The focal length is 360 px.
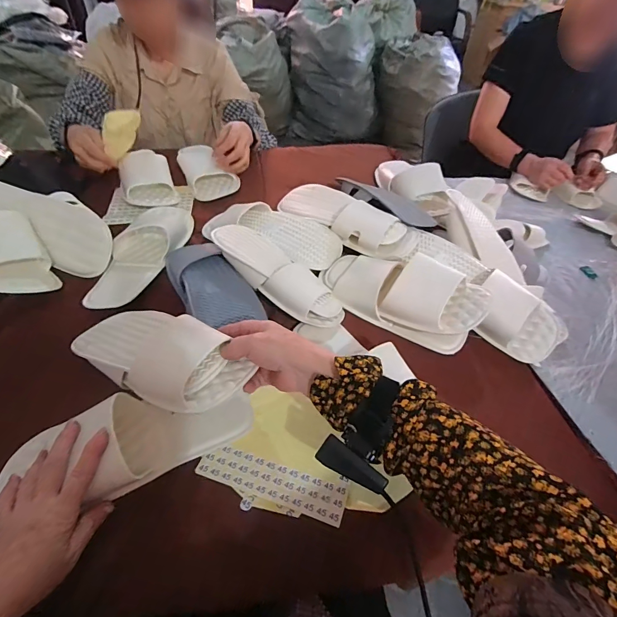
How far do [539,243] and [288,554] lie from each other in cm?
88.6

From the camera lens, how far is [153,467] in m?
0.39

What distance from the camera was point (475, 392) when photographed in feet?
1.66

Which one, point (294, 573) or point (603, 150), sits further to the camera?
point (603, 150)

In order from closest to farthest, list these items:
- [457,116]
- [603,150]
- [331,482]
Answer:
[331,482], [603,150], [457,116]

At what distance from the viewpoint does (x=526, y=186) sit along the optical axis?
46.23 inches

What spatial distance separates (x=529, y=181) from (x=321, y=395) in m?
1.16

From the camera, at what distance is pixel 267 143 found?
3.289ft

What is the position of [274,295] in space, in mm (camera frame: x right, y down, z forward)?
(-50, -18, 537)

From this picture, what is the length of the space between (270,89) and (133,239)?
7.702 ft

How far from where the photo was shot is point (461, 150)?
150.6cm

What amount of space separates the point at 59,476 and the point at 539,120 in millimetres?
1625

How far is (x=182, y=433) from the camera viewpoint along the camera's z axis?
42.5 centimetres

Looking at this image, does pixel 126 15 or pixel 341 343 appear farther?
pixel 126 15

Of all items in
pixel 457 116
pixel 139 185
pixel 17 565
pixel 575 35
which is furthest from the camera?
pixel 457 116

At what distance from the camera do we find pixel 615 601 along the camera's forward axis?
0.631 feet

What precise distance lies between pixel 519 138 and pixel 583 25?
330mm

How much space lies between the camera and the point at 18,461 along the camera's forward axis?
39.6 centimetres

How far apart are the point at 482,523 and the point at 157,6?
1.21 metres

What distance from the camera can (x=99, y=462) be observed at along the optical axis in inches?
13.75

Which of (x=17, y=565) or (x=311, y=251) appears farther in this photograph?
(x=311, y=251)

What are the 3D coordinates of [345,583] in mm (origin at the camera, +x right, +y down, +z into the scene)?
(55, 413, 520)

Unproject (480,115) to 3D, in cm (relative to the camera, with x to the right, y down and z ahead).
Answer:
(60.0, -66.6, 128.6)
